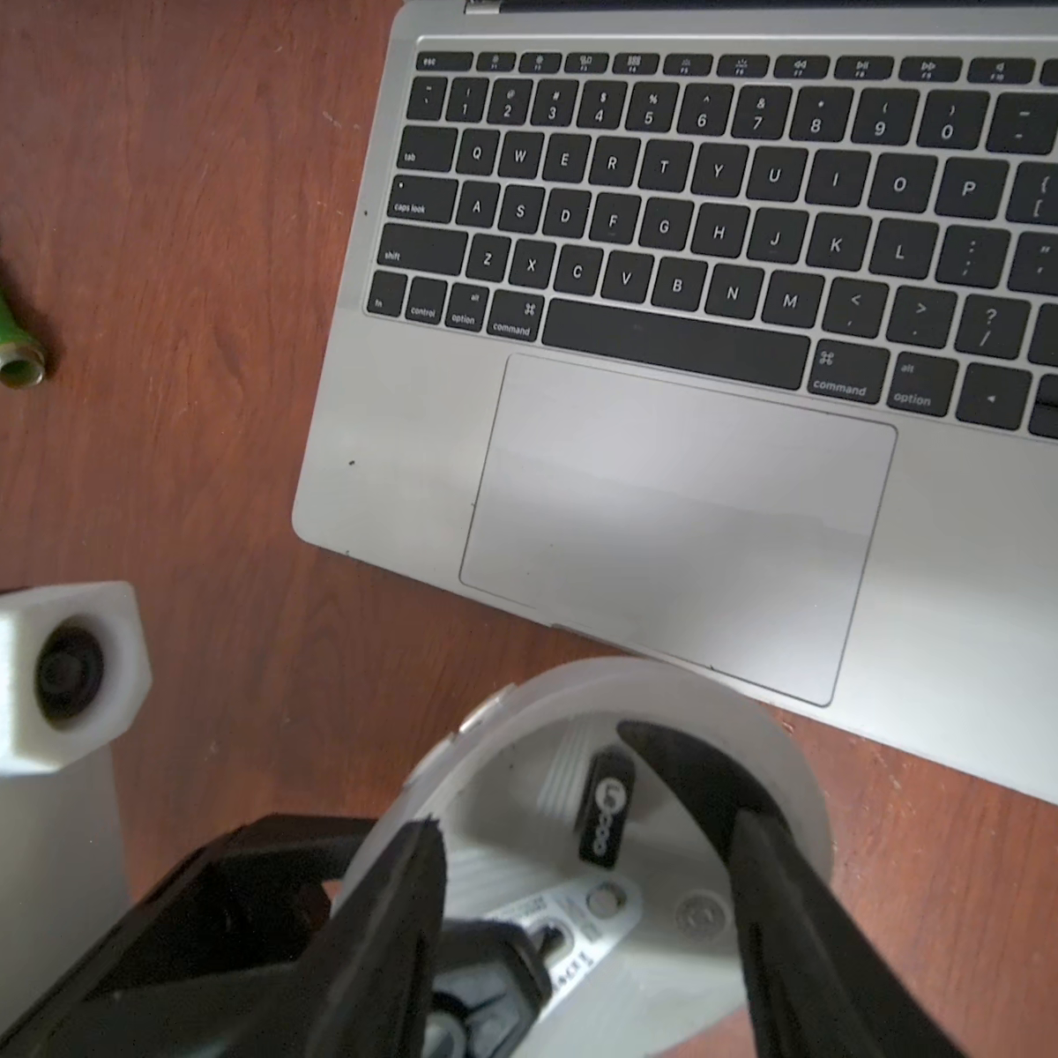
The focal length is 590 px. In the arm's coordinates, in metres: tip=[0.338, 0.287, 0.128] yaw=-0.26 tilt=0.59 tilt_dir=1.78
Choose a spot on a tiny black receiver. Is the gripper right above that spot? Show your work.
Tiny black receiver: pixel (607, 808)
Going straight down, the gripper lands at: (599, 848)
Offset right in the image ≈ 0.001 m
Offset up in the image ≈ 0.007 m
Image right, in the arm's axes = (cos(yaw), sin(yaw)) = (cos(-0.26), sin(-0.26)) = (0.966, -0.257)
Image up, in the arm's axes = (-sin(yaw), cos(yaw)) = (0.257, 0.966)
Move = offset right · image right + offset up · image up = 0.001 · (0.966, -0.257) + 0.007 · (0.257, 0.966) = (0.003, 0.007) m
New position = tip + move = (0.338, 0.287) + (0.003, 0.007) = (0.341, 0.294) m
Length of the move = √(0.003² + 0.007²) = 0.008 m
Lined up (within 0.02 m)? 0.008 < 0.02, so yes
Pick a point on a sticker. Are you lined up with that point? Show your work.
Sticker: pixel (570, 925)
Going straight down, the gripper lands at: (599, 848)
Offset right in the image ≈ -0.006 m
Offset up in the image ≈ -0.014 m
Image right, in the arm's axes = (cos(yaw), sin(yaw)) = (cos(-0.26), sin(-0.26)) = (0.966, -0.257)
Image up, in the arm's axes = (-sin(yaw), cos(yaw)) = (0.257, 0.966)
Move = offset right · image right + offset up · image up = -0.006 · (0.966, -0.257) + (-0.014) · (0.257, 0.966) = (-0.009, -0.012) m
New position = tip + move = (0.338, 0.287) + (-0.009, -0.012) = (0.329, 0.275) m
Length of the move = √((-0.009)² + (-0.012)²) = 0.015 m
Lined up (within 0.02 m)? 0.015 < 0.02, so yes
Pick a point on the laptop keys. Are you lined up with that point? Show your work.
Laptop keys: pixel (782, 230)
Going straight down, the gripper lands at: (599, 848)
Offset right in the image ≈ 0.031 m
Offset up in the image ≈ 0.147 m
Image right, in the arm's axes = (cos(yaw), sin(yaw)) = (cos(-0.26), sin(-0.26)) = (0.966, -0.257)
Image up, in the arm's axes = (-sin(yaw), cos(yaw)) = (0.257, 0.966)
Move = offset right · image right + offset up · image up = 0.031 · (0.966, -0.257) + 0.147 · (0.257, 0.966) = (0.068, 0.134) m
New position = tip + move = (0.338, 0.287) + (0.068, 0.134) = (0.406, 0.421) m
Length of the move = √(0.068² + 0.134²) = 0.150 m
Lined up (within 0.02 m)? 0.150 ≥ 0.02, so no
